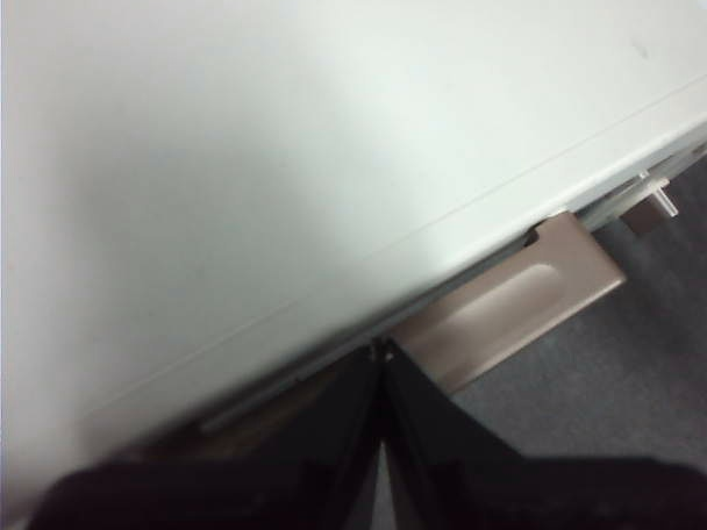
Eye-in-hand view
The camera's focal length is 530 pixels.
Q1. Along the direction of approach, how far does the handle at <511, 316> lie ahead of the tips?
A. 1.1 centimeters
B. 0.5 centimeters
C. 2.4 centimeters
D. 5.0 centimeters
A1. C.

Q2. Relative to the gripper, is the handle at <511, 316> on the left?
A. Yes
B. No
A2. B.

